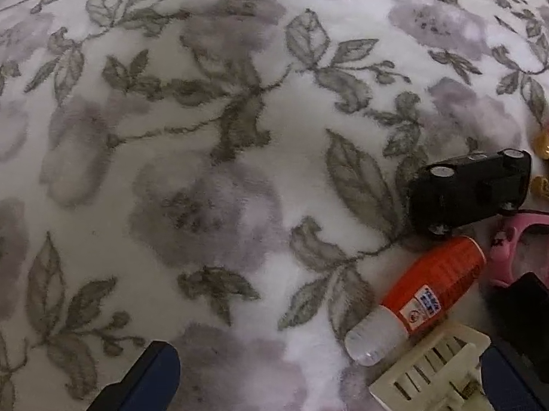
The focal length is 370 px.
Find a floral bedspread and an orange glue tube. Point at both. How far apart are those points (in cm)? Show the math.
Floral bedspread: at (162, 107), depth ≈ 16.9 cm
Orange glue tube: at (441, 277), depth ≈ 15.8 cm
Gap across the image ≈ 16.2 cm
Depth gap = 16.9 − 15.8 = 1.1 cm
Total distance = √(gap across the image² + depth gap²) = √(16.2² + 1.1²) = 16.2 cm
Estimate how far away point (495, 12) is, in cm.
23.3
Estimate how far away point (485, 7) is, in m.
0.232
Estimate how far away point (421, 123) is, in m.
0.195
